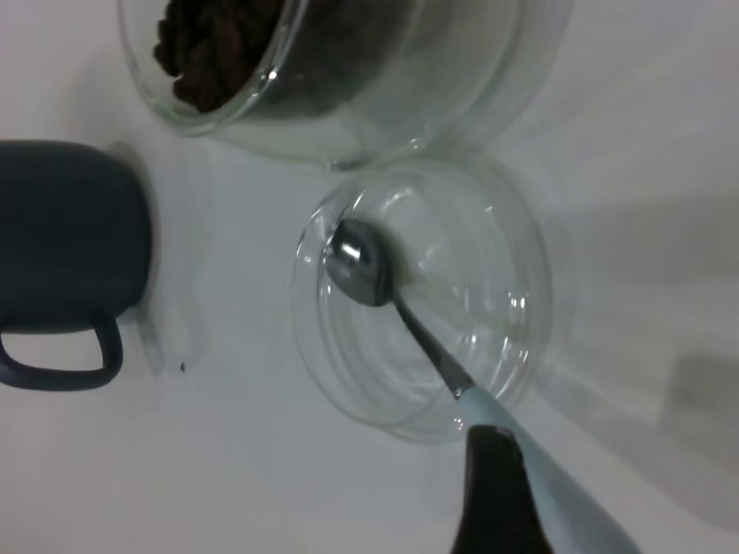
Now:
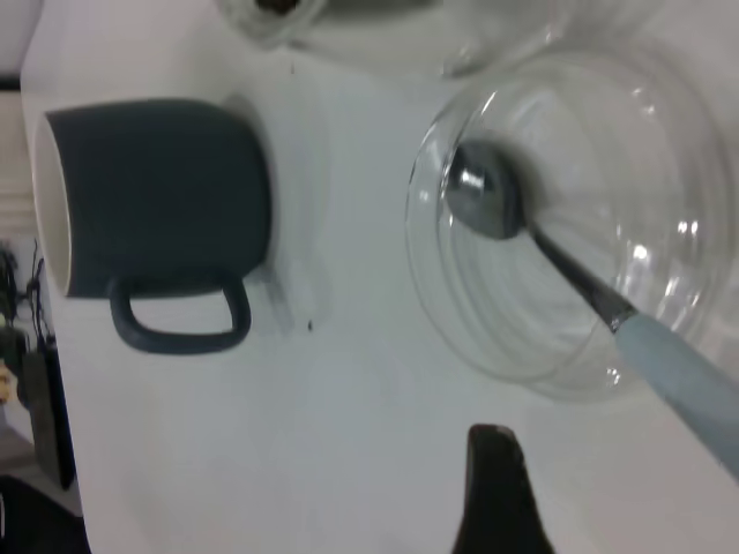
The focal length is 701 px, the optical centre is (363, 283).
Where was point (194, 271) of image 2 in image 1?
[71, 311]
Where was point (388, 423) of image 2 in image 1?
[258, 462]
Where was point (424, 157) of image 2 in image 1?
[312, 227]
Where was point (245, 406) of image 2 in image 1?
[106, 445]
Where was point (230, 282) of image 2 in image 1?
[103, 321]
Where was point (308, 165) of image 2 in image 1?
[194, 219]
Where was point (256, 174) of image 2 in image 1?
[140, 222]
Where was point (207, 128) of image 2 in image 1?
[93, 174]
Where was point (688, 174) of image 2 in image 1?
[519, 269]
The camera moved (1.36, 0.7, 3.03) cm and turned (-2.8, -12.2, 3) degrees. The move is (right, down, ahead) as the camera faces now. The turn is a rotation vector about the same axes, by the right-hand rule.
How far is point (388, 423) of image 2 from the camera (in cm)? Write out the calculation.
Same point in image 1: (258, 462)
Lens distortion: small
Corrected for the turn = (258, 462) rotated by (2.8, 12.2, -3) degrees = (417, 426)
Parallax in x = 417 - 388 = 29 px
Pixels from centre = 417 - 363 = 54 px
Depth = (focal length * move right - pixels from centre * move ahead) / parallax = (701 * 1.36 - 54 * 3.03) / 29 = (953.36 - 163.62) / 29 = 789.74 / 29 = 27.2 cm
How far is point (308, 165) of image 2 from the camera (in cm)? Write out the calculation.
Same point in image 1: (194, 219)
Lens distortion: small
Corrected for the turn = (194, 219) rotated by (2.8, 12.2, -3) degrees = (342, 191)
Parallax in x = 342 - 308 = 34 px
Pixels from centre = 342 - 363 = -21 px
Depth = (focal length * move right - pixels from centre * move ahead) / parallax = (701 * 1.36 - (-21) * 3.03) / 34 = (953.36 - (-63.63)) / 34 = 1016.99 / 34 = 29.9 cm
